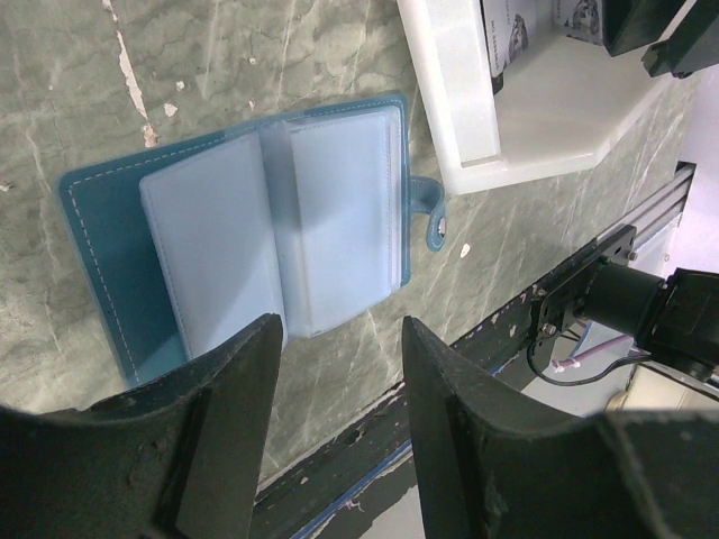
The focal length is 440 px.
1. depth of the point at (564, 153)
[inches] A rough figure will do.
approximately 8 inches
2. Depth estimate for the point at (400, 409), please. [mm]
approximately 309 millimeters
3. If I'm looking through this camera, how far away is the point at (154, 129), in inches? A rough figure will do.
approximately 6 inches
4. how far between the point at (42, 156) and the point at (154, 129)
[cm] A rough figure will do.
approximately 3 centimeters
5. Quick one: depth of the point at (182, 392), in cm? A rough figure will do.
approximately 8 centimeters
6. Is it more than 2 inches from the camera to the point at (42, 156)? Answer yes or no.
yes
